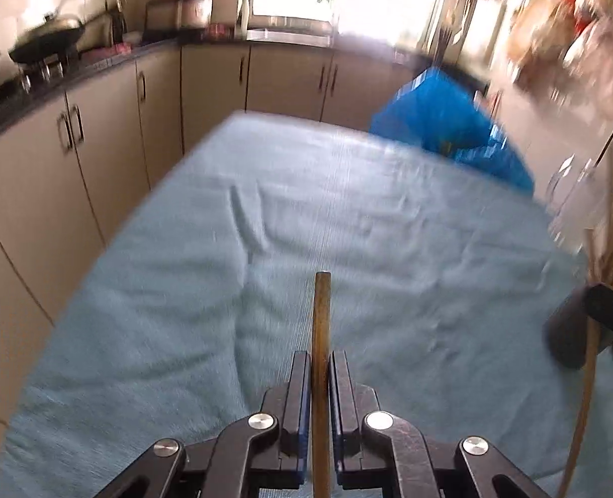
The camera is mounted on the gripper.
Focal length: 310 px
**Question:** Please tell me whether the spot at pixel (428,420) or the spot at pixel (453,283) is farther from the camera.
**Answer:** The spot at pixel (453,283).

**Question:** Please tell me whether the spot at pixel (374,27) or the spot at pixel (250,466) is farther from the camera.
**Answer:** The spot at pixel (374,27).

**Question:** Please tell me whether the spot at pixel (309,74) or the spot at pixel (79,350) is farther from the camera.
**Answer:** The spot at pixel (309,74).

**Question:** What's the range from the camera to the spot at pixel (152,88)? Measure in centimetres. Roughly is fine. Say it as you would aloud.
**Answer:** One hundred eight centimetres.

**Question:** Please estimate how far the spot at pixel (152,88) lies from the spot at pixel (374,27). Measure in centimetres. Roughly is fine. Say it as you would aloud.
**Answer:** One hundred thirty-three centimetres.

